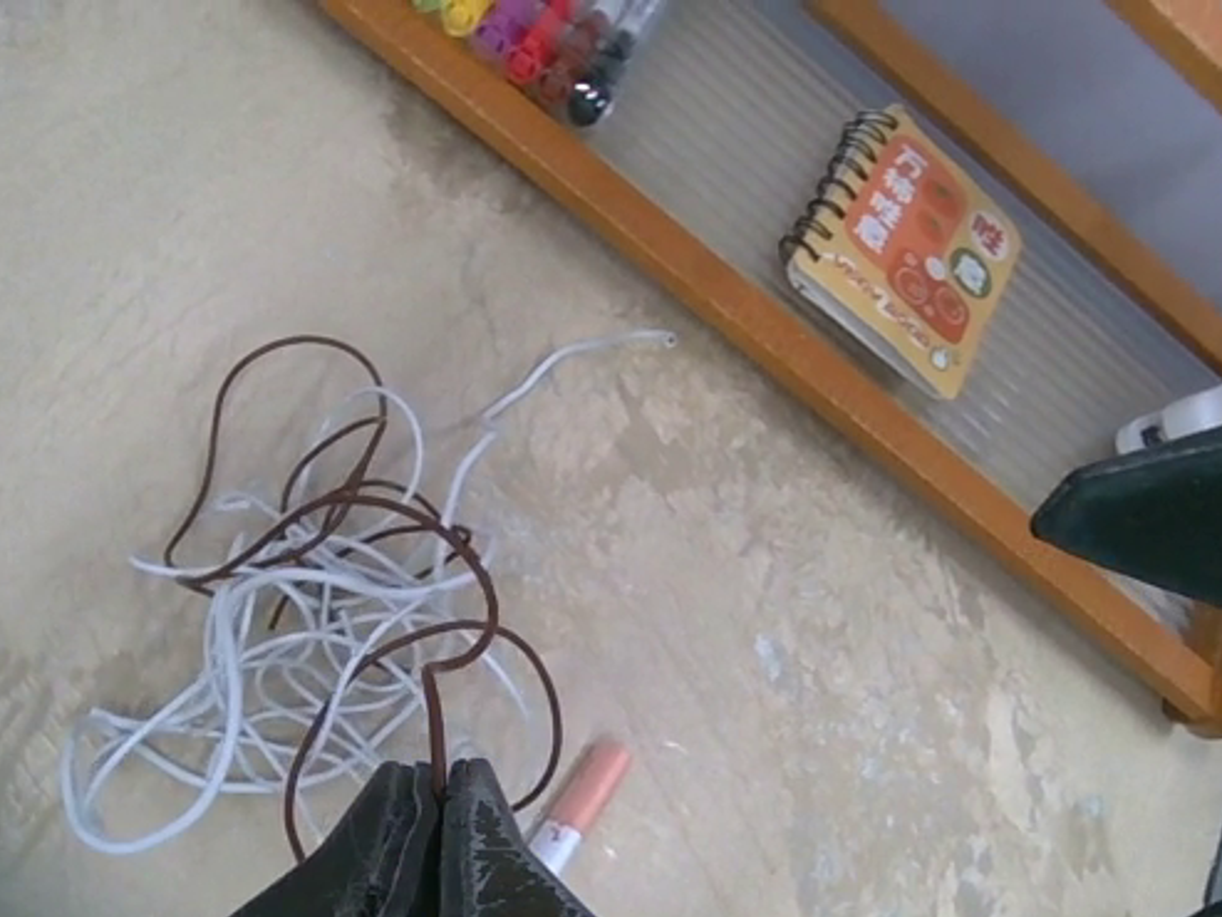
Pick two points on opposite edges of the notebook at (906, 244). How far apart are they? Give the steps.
Physical size ~ 8.6 cm
Endpoints: (821, 179), (994, 312)
Size in pixels = sqrt((994 - 821)**2 + (312 - 179)**2) = 218 px
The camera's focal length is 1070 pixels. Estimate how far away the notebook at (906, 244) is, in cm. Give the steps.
Depth = focal length * physical size / size in pixels = 1070 * 8.6 / 218 = 42.2 cm
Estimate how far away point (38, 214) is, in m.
0.31
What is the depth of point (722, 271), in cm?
37.1
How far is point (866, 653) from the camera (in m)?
0.38
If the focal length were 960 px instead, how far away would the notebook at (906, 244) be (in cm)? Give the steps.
Depth = focal length * physical size / size in pixels = 960 * 8.6 / 218 = 37.9 cm
